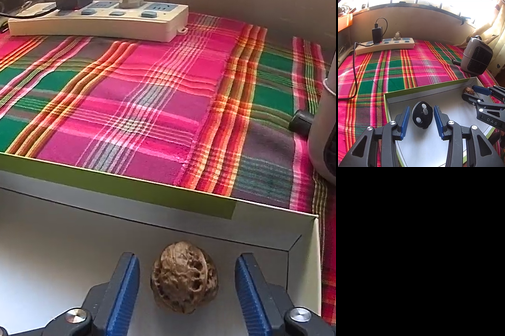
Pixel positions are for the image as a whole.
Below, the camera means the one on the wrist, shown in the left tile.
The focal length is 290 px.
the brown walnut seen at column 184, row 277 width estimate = 2.8cm
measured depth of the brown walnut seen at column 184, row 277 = 10.8cm
